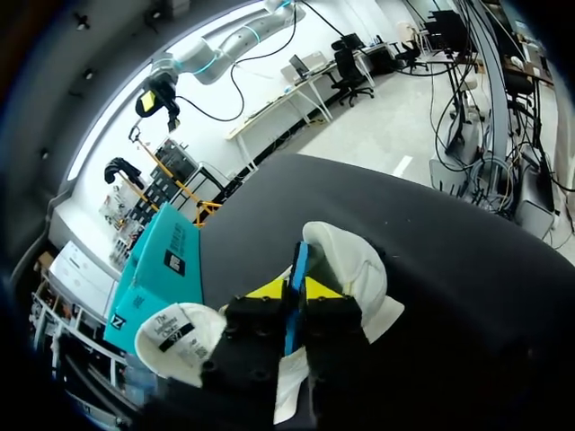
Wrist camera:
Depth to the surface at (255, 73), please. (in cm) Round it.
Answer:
around 248 cm
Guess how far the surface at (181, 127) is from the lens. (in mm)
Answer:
around 2329 mm
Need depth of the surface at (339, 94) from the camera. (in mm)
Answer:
around 3191 mm
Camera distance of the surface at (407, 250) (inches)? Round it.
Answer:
around 7 in
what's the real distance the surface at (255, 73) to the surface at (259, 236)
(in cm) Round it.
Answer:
around 317 cm
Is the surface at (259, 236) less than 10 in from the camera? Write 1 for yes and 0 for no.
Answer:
0
